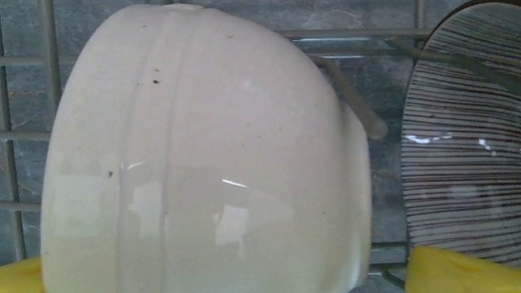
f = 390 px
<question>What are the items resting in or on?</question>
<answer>A metal wire rack</answer>
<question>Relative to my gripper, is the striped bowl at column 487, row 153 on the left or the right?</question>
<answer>right</answer>
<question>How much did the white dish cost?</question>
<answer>Can't tell from the photo</answer>
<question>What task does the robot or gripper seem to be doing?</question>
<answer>Probably handling dishes at a rack</answer>
